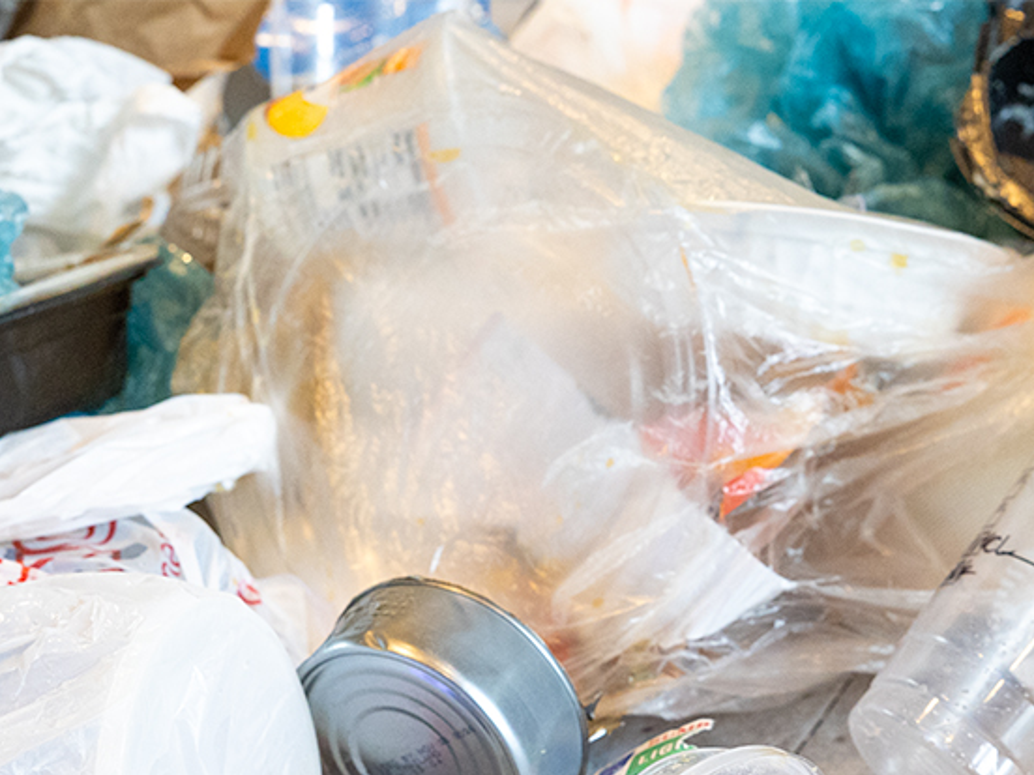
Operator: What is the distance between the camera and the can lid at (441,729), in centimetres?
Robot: Depth: 43.6 cm.
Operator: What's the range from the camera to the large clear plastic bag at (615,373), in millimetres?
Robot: Its depth is about 489 mm.
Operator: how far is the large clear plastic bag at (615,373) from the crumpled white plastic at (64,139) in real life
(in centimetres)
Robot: Roughly 27.5 cm in a straight line.
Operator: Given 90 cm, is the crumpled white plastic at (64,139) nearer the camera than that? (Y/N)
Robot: Y
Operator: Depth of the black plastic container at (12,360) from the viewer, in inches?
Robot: I'd say 21.1 in.
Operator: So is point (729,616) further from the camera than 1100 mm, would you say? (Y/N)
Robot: N
